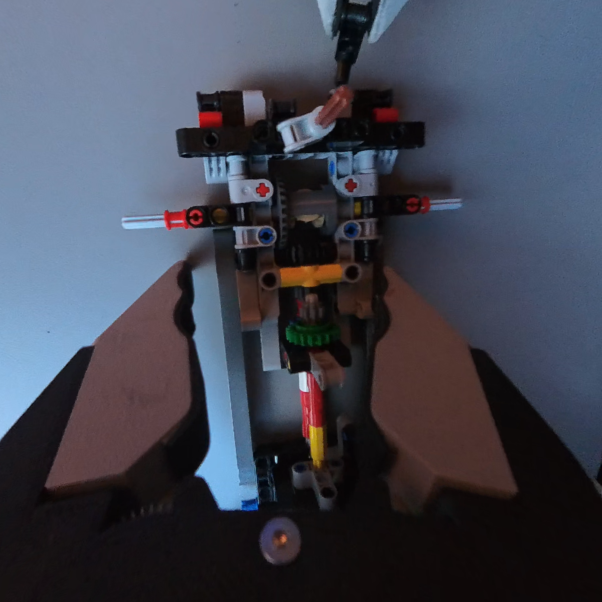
- Which lies at the greater depth: pixel (226, 505) or pixel (14, 14)?
- pixel (226, 505)
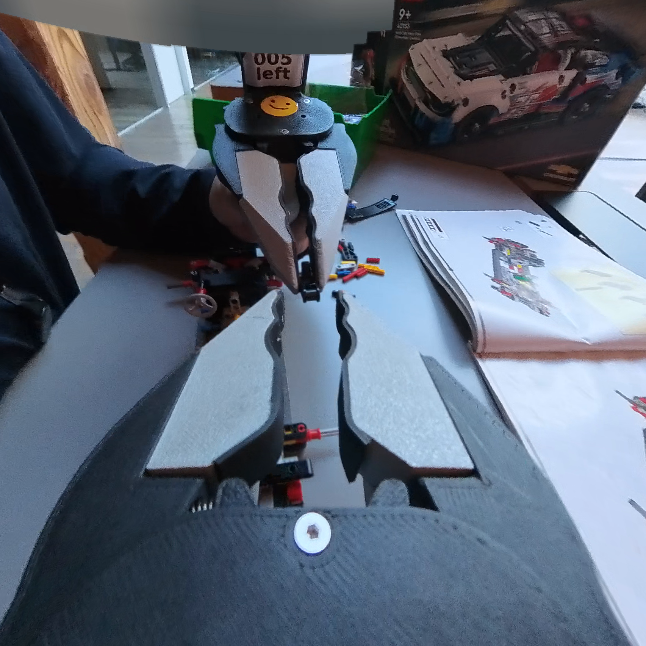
- Which lies at the greater depth: pixel (411, 77) or pixel (268, 363)?
- pixel (411, 77)
